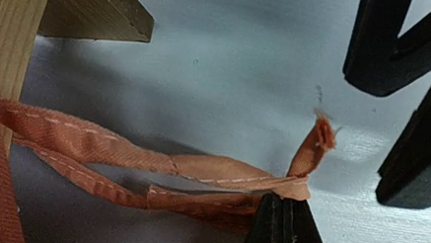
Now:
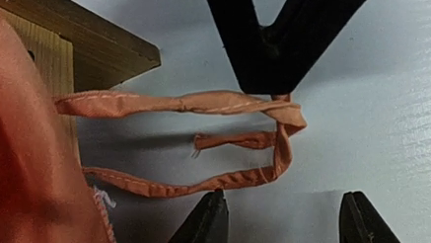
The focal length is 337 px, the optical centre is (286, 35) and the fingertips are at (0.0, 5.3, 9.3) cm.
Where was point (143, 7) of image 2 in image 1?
out of view
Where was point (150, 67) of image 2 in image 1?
[136, 39]
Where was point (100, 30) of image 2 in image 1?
out of view
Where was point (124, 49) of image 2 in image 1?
[116, 11]
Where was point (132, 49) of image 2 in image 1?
[125, 14]
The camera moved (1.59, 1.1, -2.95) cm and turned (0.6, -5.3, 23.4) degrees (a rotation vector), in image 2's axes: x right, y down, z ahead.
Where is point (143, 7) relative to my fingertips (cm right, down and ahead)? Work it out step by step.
Match in image 1: out of view, so can't triangulate
Depth by eye ≈ 17.4 cm
Right of the camera ≈ -7.9 cm
Down from the camera ≈ -1.6 cm
From the fingertips = (right, down, depth) - fingertips = (-7.9, -1.6, 17.4) - (0.0, 5.3, 9.3) = (-7.9, -6.9, 8.1) cm
Is that point where the fingertips would close? no
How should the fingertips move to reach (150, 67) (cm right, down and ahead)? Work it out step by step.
Match in image 1: (136, 39)
Lens distortion: too large to triangulate
Depth by eye ≈ 15.4 cm
Right of the camera ≈ -6.6 cm
Down from the camera ≈ 1.5 cm
From the fingertips = (right, down, depth) - fingertips = (-6.6, 1.5, 15.4) - (0.0, 5.3, 9.3) = (-6.6, -3.8, 6.1) cm
Is that point where the fingertips would close? no
